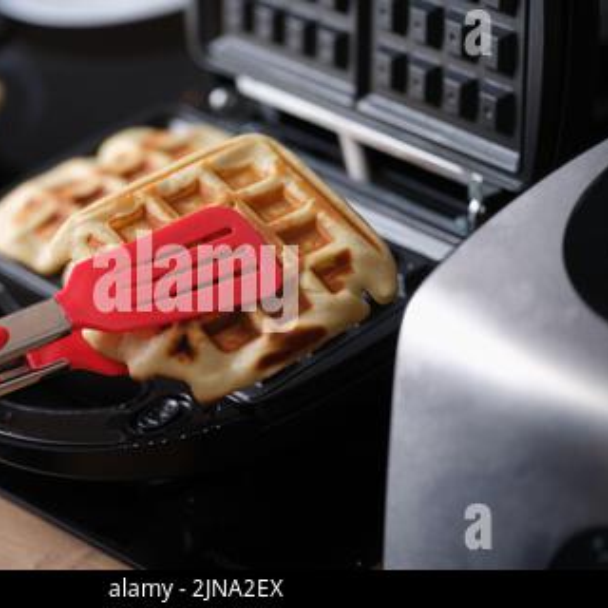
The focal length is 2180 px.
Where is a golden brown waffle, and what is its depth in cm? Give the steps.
Position in the image: (282, 223)
Edges: (54, 265), (392, 261)
Size in pixels = √((392 − 54)² + (265 − 261)²) = 338 px
True size ≈ 13.3 cm
Distance from the camera = focal length × true size / size in pixels = 2180 × 13.3 / 338 = 85.8 cm
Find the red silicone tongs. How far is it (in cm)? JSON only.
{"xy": [103, 306], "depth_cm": 80.1}
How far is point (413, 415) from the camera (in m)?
0.735
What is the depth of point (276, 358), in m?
0.835
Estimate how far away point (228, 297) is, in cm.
80.9
